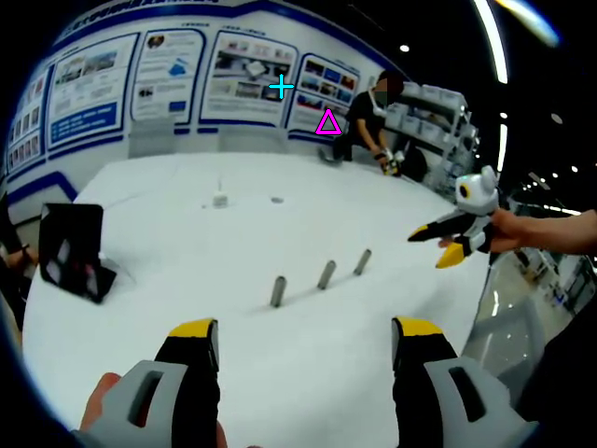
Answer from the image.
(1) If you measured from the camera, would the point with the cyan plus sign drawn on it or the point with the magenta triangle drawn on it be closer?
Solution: The point with the cyan plus sign drawn on it.
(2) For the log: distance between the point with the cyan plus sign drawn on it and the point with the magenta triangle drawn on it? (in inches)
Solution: 33.2 inches.
